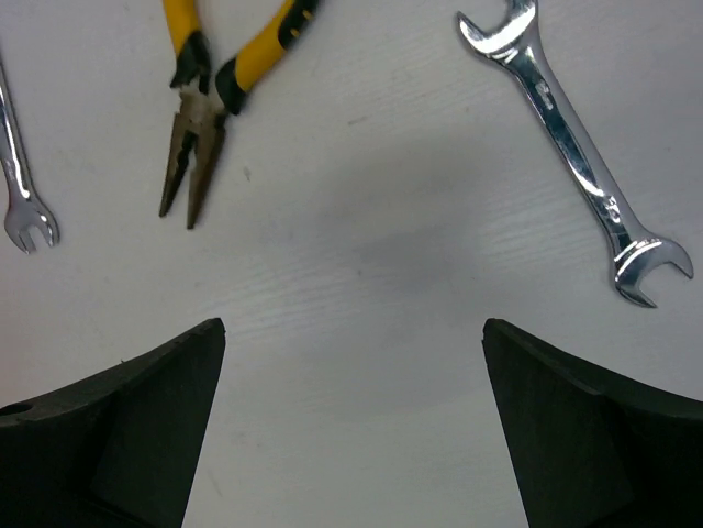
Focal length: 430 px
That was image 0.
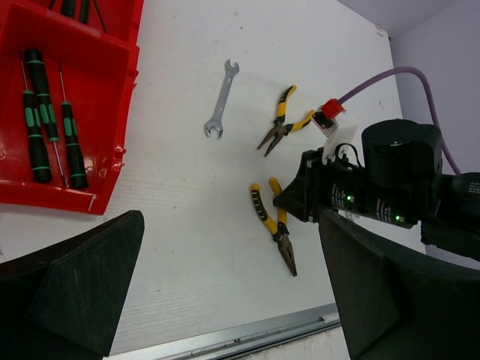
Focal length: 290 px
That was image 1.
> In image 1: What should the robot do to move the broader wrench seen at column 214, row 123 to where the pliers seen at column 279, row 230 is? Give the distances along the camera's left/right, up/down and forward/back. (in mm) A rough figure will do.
100 millimetres to the right, 164 millimetres down and 21 millimetres forward
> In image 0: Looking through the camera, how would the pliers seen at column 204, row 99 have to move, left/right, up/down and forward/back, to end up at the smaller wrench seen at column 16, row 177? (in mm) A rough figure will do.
117 millimetres to the left, 30 millimetres down and 33 millimetres forward
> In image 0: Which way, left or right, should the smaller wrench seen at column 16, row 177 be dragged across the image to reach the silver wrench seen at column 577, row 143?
right
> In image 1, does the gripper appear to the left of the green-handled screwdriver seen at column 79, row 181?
no
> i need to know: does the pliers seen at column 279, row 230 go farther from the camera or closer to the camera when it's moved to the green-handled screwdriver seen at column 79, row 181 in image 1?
closer
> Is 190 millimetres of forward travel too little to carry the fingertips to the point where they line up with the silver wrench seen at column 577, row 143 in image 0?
no
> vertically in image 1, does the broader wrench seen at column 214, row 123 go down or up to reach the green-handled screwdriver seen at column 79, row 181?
down
